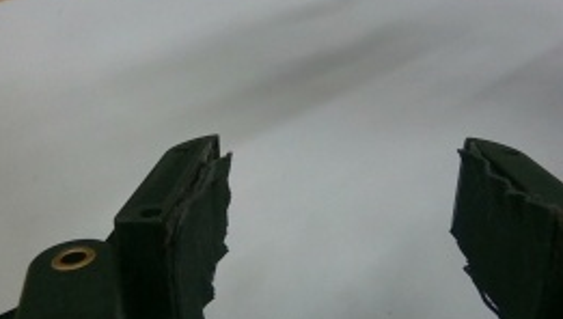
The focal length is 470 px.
Query: Given the spot at [445, 272] and the spot at [117, 298], return the one closer to the camera.
Result: The spot at [117, 298]
Query: Give me the range from the camera to the spot at [365, 76]. Give it in cm.
Result: 29.8 centimetres
Query: Does the spot at [37, 251] appear closer to the camera than the spot at [341, 136] in this picture? (Y/N)
Result: Y
Query: At what distance from the camera does the spot at [78, 108] appear in cm?
Result: 28.1 centimetres
Query: The spot at [111, 115] is how far from the camera in cm?
Result: 27.5 centimetres
